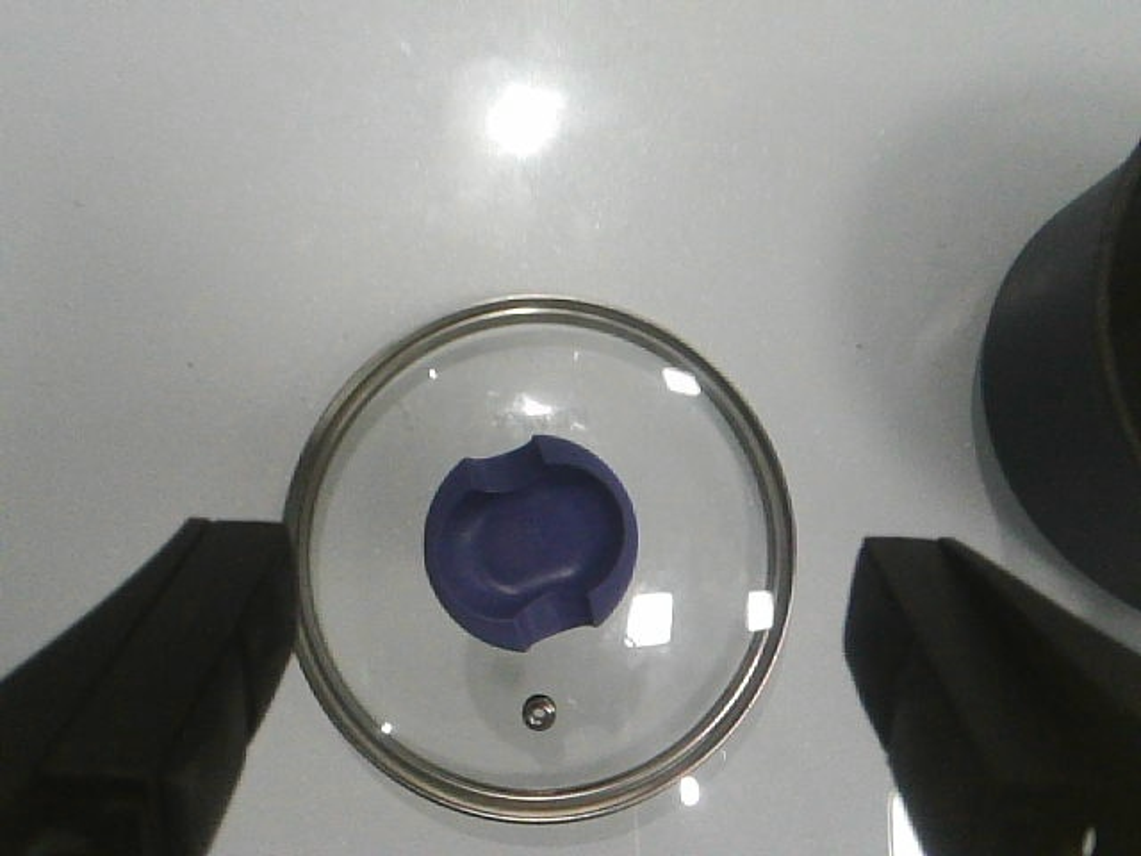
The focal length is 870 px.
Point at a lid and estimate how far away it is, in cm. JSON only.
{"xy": [541, 518], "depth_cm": 25.5}
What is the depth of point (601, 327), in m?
0.31
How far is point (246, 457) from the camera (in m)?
0.31
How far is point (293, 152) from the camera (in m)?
0.33
